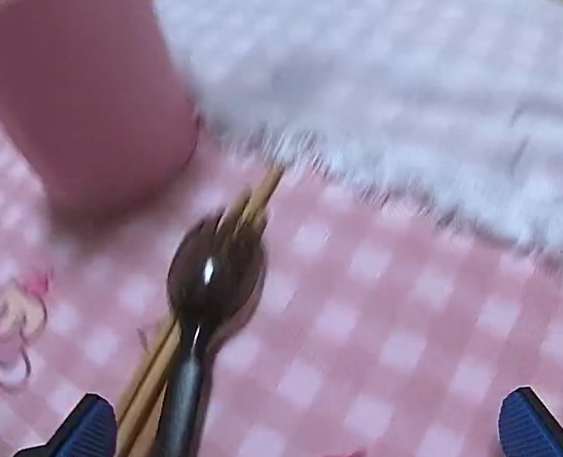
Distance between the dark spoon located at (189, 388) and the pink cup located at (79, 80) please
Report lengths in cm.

~11.0 cm

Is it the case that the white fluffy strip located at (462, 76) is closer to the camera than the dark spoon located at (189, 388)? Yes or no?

No

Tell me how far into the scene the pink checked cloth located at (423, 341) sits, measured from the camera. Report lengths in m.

~0.146 m

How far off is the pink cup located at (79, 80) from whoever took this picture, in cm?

~15.2 cm

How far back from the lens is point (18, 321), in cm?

~18.1 cm

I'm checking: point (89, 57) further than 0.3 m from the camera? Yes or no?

No

